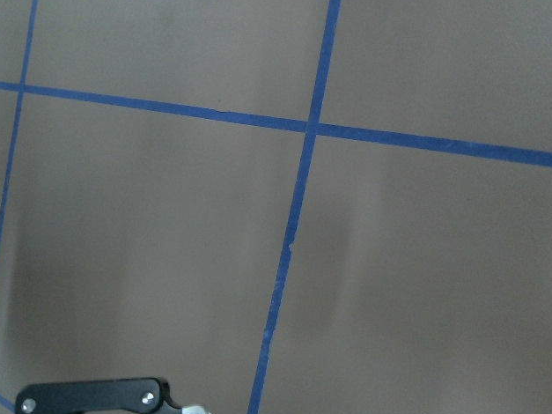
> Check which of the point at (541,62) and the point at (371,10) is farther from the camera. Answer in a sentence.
Measured from the camera, the farther of the point at (541,62) and the point at (371,10) is the point at (371,10).
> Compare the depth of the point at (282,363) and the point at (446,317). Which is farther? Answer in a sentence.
Given the point at (282,363) and the point at (446,317), the farther one from the lens is the point at (282,363).
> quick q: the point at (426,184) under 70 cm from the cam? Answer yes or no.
yes
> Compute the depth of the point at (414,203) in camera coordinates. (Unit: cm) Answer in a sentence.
The distance between the lens and the point at (414,203) is 31.1 cm.
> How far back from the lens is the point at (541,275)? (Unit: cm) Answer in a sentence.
The point at (541,275) has a depth from the camera of 27.6 cm.
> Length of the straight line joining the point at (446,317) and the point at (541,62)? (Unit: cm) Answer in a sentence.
The straight-line distance between the point at (446,317) and the point at (541,62) is 19.1 cm.
